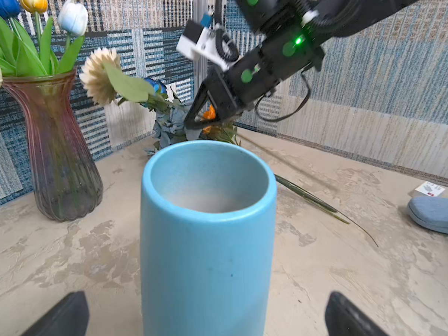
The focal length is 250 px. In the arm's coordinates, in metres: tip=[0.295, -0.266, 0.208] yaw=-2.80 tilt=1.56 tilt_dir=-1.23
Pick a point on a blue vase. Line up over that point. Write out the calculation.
Blue vase: at (209, 236)
Going straight down, the gripper lands: below the picture
Gap right in the picture ~ 0.004 m
Gap up in the picture ~ 0.019 m
Picture right, in the arm's axes = (cos(yaw), sin(yaw)) = (cos(-2.80), sin(-2.80)) = (-0.942, -0.335)
Picture up, in the arm's axes = (-sin(yaw), cos(yaw)) = (0.335, -0.942)
Move = gap right * picture right + gap up * picture up = 0.004 * (-0.942, -0.335) + 0.019 * (0.335, -0.942) = (0.003, -0.019) m
Goal = tip + move = (0.295, -0.266) + (0.003, -0.019) = (0.298, -0.285) m
Distance to move = sqrt(0.003**2 + (-0.019)**2) = 0.019 m
Already lined up (within 0.02 m)? 0.019 < 0.02, so yes
